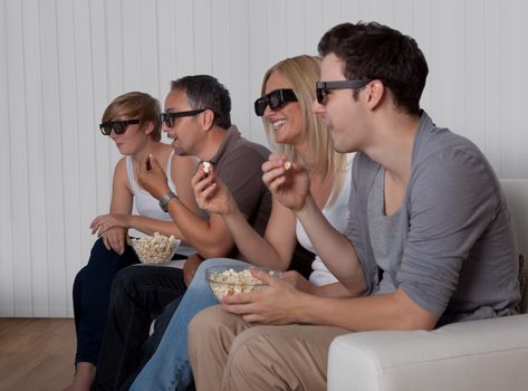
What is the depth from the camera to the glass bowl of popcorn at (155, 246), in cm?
297.9
